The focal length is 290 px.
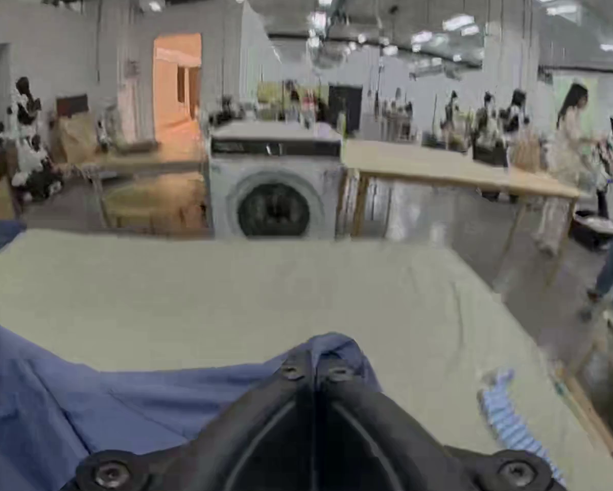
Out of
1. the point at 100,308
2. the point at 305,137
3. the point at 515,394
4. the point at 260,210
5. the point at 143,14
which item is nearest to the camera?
the point at 515,394

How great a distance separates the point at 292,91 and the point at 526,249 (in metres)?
6.045

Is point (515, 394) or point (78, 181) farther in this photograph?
point (78, 181)

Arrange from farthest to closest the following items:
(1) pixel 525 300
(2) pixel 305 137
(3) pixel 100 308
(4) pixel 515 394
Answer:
(1) pixel 525 300 → (2) pixel 305 137 → (3) pixel 100 308 → (4) pixel 515 394

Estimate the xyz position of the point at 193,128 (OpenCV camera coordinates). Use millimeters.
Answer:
(-2491, -2520, 5706)

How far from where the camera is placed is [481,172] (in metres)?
1.396

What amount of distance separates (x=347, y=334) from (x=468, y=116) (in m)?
6.485

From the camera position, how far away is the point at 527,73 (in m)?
4.130

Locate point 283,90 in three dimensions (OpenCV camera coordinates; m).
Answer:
(-0.565, -3.718, 6.346)

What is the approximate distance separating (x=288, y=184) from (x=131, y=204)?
39.20 inches

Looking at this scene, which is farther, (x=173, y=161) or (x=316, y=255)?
(x=173, y=161)

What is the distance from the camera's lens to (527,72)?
4124mm

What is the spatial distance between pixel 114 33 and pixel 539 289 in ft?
24.252

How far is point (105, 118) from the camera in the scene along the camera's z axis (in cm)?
142.1

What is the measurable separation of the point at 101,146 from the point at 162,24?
5.291 meters

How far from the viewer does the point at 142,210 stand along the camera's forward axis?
1.464 metres

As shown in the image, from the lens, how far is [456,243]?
2.289 meters

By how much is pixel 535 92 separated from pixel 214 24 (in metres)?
6.828

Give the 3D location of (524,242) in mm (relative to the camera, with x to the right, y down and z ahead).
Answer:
(2136, 2, 2333)

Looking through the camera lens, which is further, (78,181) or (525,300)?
(78,181)

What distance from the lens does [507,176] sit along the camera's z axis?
1.394m

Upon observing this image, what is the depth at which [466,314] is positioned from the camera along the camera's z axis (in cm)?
64.1

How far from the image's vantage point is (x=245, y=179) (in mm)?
1244
